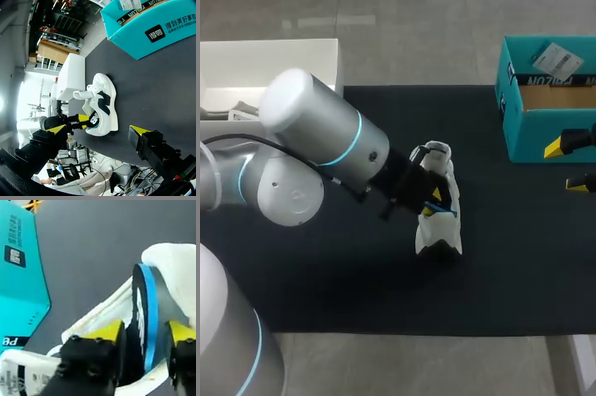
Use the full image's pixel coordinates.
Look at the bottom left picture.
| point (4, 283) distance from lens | 332 millimeters. |
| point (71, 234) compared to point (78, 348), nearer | Point (78, 348). |
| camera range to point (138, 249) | 250 millimeters. |
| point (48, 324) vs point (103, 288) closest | Point (103, 288). |
